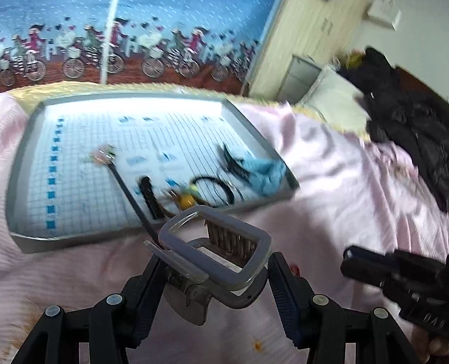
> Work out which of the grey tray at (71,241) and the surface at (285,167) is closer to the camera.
grey tray at (71,241)
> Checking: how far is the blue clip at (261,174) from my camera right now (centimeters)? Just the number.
29.5
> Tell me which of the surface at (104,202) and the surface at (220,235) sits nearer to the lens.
surface at (220,235)
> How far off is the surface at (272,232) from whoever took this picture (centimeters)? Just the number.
25.2
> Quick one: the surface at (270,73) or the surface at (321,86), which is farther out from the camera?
surface at (270,73)
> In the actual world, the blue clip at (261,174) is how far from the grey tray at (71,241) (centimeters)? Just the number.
23.9
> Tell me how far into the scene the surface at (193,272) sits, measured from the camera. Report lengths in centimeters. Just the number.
8.0
